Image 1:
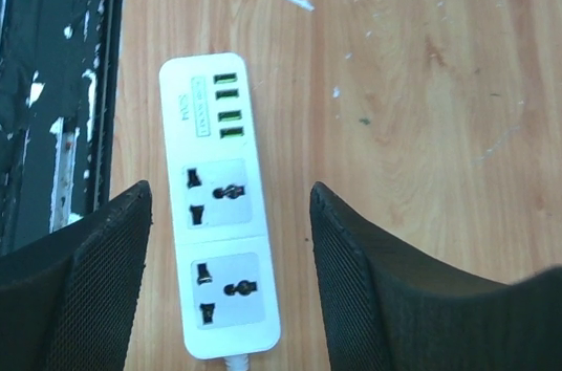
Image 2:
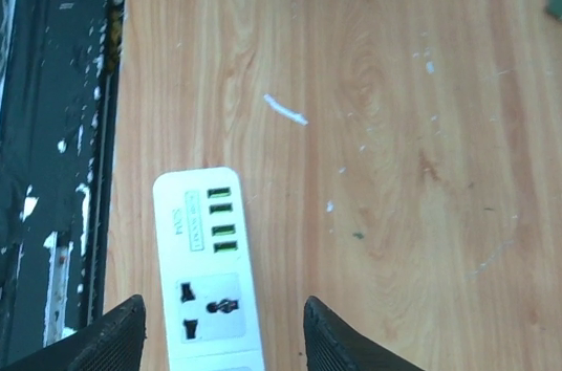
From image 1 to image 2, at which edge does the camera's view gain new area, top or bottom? Top.
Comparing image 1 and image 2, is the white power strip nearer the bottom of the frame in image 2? Yes.
